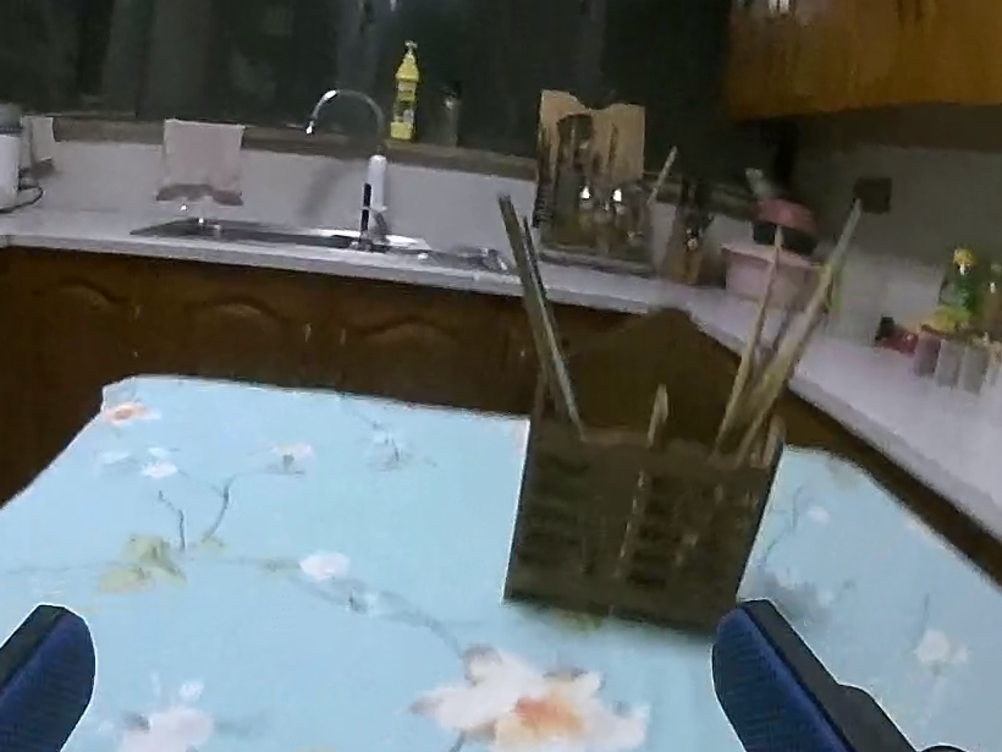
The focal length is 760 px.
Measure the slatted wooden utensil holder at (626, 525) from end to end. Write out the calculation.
Physical span ≈ 18.8 cm
Edge pixels: (625, 616), (673, 311)
Span in pixels = √((673 - 625)² + (616 - 311)²) = 309 px
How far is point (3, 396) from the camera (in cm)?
150.9
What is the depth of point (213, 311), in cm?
146.7
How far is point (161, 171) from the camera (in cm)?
191.8
